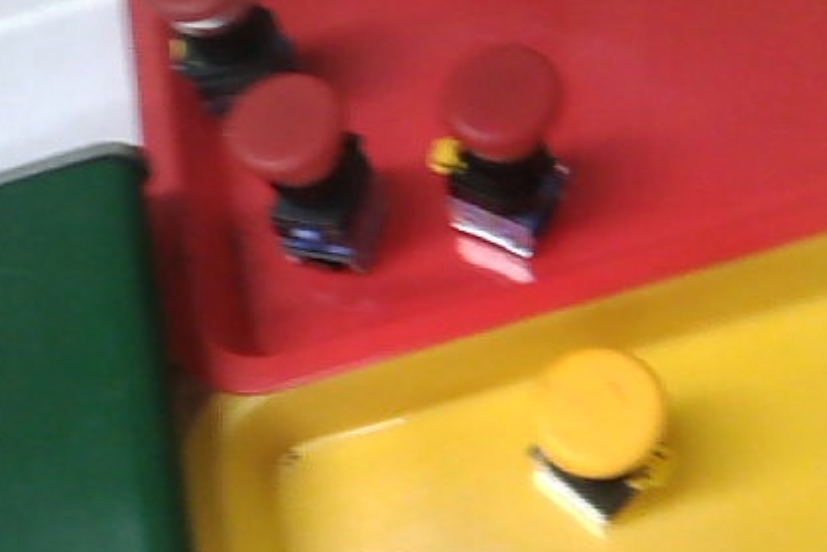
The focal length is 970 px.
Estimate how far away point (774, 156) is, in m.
0.365
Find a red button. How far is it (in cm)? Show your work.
Position in the image: (503, 97)
Endpoints: (476, 152), (524, 48)
Span in the image = sqrt((524 - 476)^2 + (152 - 48)^2) = 115 px
Actual span: about 3.6 cm
Distance = focal length * actual span / span in the image = 970 * 3.6 / 115 = 30.4 cm
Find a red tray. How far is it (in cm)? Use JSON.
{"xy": [757, 107], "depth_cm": 37.2}
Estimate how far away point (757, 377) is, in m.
0.342
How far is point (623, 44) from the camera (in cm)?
38.8
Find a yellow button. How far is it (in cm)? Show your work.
Position in the image: (599, 399)
Endpoints: (601, 349), (601, 478)
Span in the image = 478 - 349 = 129 px
Actual span: about 3.6 cm
Distance = focal length * actual span / span in the image = 970 * 3.6 / 129 = 27.1 cm
